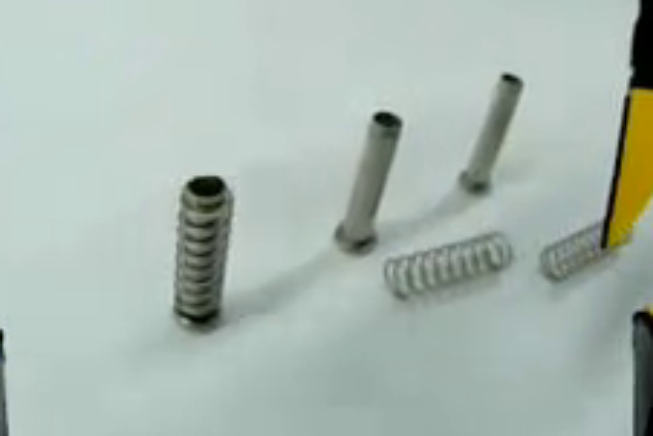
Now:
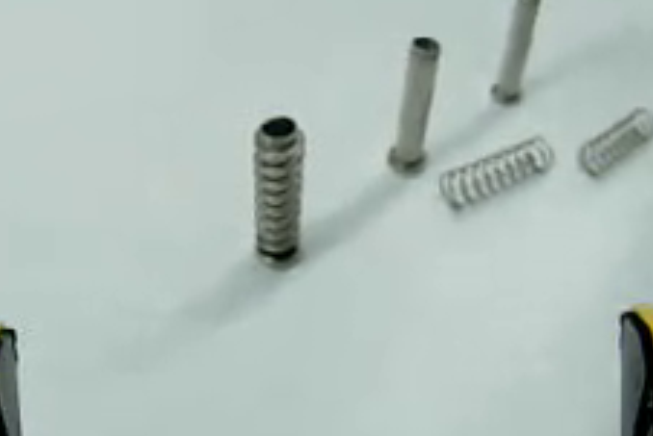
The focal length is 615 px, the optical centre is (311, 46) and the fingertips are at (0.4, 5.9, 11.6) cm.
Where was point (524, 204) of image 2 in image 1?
[475, 301]
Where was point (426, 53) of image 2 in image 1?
[385, 129]
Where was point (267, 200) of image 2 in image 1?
[188, 261]
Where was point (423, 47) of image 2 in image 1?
[383, 122]
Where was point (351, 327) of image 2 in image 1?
[263, 407]
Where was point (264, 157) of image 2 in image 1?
[189, 215]
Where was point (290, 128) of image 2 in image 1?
[219, 188]
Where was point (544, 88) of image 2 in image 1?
[514, 181]
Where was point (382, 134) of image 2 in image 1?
[333, 207]
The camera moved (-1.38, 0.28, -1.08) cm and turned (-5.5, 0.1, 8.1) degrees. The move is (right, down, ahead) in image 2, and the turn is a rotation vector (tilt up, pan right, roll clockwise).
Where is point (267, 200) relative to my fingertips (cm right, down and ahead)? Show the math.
Match in image 1: (188, 261)
Lens distortion: too large to triangulate
Depth ≈ 19.1 cm
Right of the camera = (x − centre x) × depth ÷ focal length = (267 − 311) × 19.1 ÷ 615 = -1.4 cm
Down from the camera = (y − centre y) × depth ÷ focal length = (200 − 46) × 19.1 ÷ 615 = 4.8 cm
From the fingertips = (right, down, depth) − fingertips = (-1.4, 4.8, 19.1) − (0.4, 5.9, 11.6) = (-1.8, -1.1, 7.5) cm
Between the fingers? no
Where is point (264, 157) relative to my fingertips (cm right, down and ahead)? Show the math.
Match in image 1: (189, 215)
Lens distortion: small
Without the rotation = (189, 215) rotated by (5.5, -0.1, -8.1) degrees = (211, 168)
Shift in x = 211 − 264 = -53 px
Pixels from centre = 211 − 311 = -100 px
Depth = (focal length × move right − pixels from centre × move ahead) ÷ shift = (615 × (-1.38) − (-100) × (-1.08)) ÷ (-53) = (-848.7 − 108) ÷ (-53) = -956.7 ÷ (-53) = 18.1 cm
Right of the camera = (x − centre x) × depth ÷ focal length = (264 − 311) × 18.1 ÷ 615 = -1.4 cm
Down from the camera = (y − centre y) × depth ÷ focal length = (157 − 46) × 18.1 ÷ 615 = 3.3 cm
From the fingertips = (right, down, depth) − fingertips = (-1.4, 3.3, 18.1) − (0.4, 5.9, 11.6) = (-1.8, -2.6, 6.5) cm
Between the fingers? no
